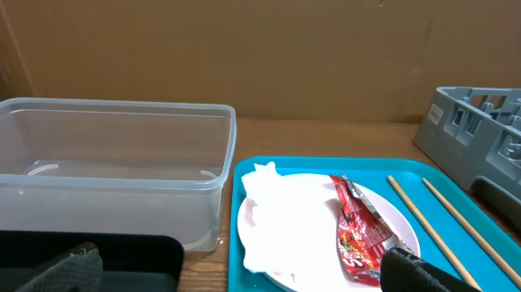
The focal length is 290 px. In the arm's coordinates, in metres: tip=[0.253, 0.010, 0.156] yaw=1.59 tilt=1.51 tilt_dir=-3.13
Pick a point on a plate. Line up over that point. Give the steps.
Plate: pixel (323, 236)
Where the gripper would land: below the picture
Offset right in the picture ~ 0.096 m
Offset up in the picture ~ 0.168 m
Picture right, in the arm's axes = (cos(yaw), sin(yaw)) = (cos(1.59), sin(1.59)) = (-0.019, 1.000)
Picture up, in the arm's axes = (-sin(yaw), cos(yaw)) = (-1.000, -0.019)
Move = offset right * picture right + offset up * picture up = 0.096 * (-0.019, 1.000) + 0.168 * (-1.000, -0.019) = (-0.170, 0.093) m
New position = tip + move = (0.253, 0.010) + (-0.170, 0.093) = (0.083, 0.103) m
Distance to move = sqrt((-0.170)**2 + 0.093**2) = 0.194 m
Lined up already (within 0.02 m)? 0.194 >= 0.02, so no
